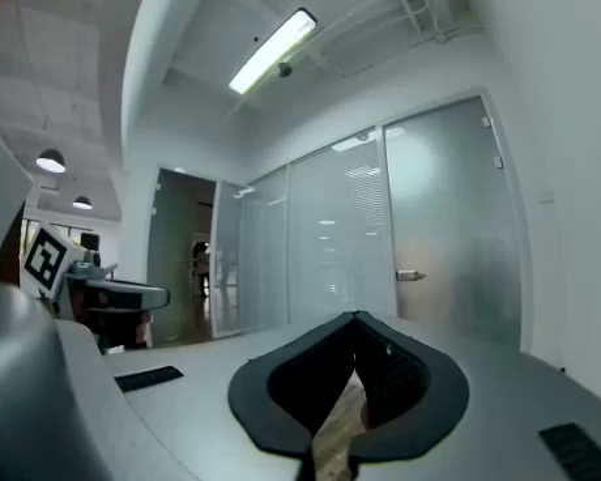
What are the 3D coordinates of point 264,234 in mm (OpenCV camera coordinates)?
(-462, -72, 2584)

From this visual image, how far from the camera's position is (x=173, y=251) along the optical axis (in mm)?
2817

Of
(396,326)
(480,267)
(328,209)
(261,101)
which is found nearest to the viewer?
(480,267)

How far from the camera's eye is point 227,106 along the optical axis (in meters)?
2.752

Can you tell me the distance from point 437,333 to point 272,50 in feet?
8.224

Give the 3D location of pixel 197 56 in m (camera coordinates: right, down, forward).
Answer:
(-1.478, -2.252, 1.877)

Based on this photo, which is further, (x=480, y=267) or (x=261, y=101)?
(x=261, y=101)

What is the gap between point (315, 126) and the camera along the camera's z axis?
197.3 cm

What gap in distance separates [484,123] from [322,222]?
1546 millimetres

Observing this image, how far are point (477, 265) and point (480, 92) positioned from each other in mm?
1201

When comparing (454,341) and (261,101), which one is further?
(261,101)

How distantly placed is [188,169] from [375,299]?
2.831 m

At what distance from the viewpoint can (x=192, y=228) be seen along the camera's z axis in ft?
9.707

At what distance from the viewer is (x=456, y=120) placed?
0.929 metres

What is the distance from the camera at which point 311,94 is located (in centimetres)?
206.3

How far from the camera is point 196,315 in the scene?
304.5 centimetres

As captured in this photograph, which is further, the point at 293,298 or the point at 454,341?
the point at 293,298

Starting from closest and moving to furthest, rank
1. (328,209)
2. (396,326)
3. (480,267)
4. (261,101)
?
(480,267), (396,326), (328,209), (261,101)

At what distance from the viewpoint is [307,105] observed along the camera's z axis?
2098 mm

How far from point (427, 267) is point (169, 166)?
10.359ft

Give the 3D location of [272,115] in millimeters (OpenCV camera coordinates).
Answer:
(-499, -1855, 2686)

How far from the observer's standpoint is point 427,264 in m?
1.140

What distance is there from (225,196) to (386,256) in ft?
8.292
